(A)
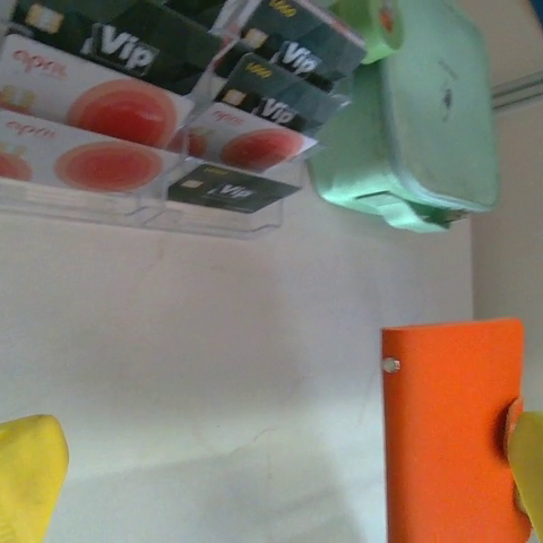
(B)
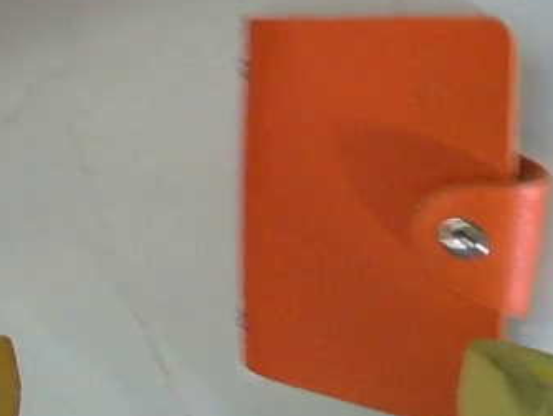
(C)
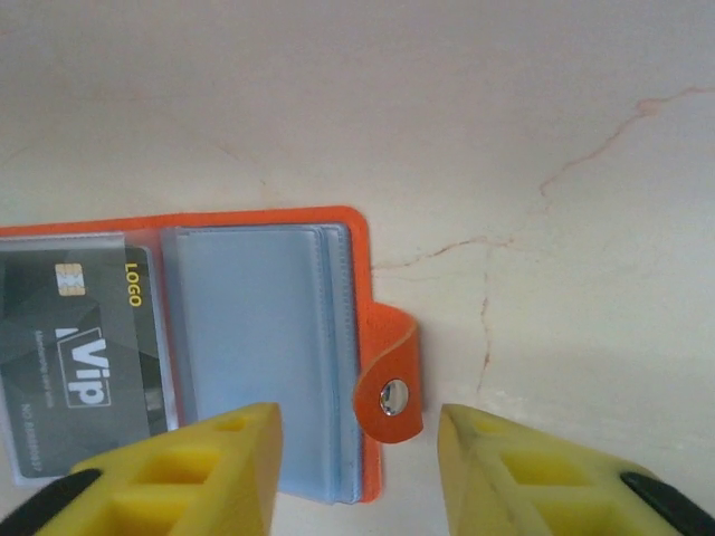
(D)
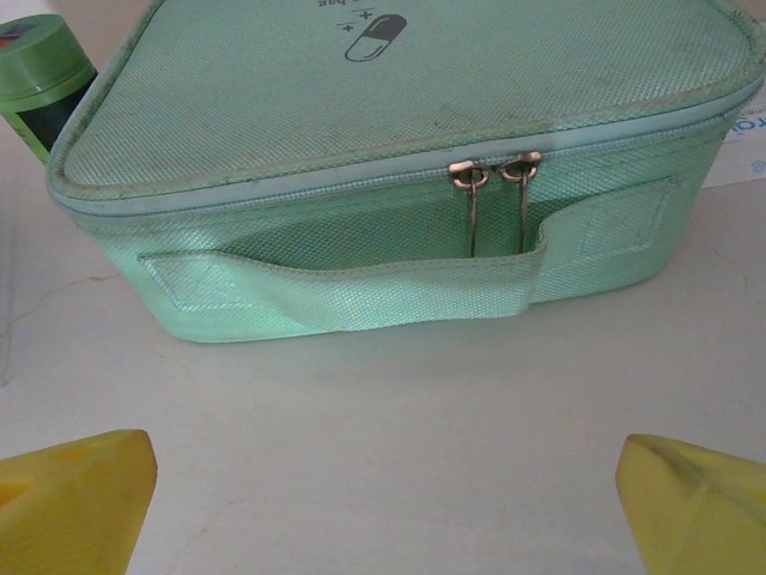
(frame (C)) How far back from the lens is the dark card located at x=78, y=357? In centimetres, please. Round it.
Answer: 16
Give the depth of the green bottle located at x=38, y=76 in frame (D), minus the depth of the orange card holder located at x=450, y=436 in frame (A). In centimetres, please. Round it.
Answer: 3
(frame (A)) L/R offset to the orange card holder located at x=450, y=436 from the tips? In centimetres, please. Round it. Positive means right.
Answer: +7
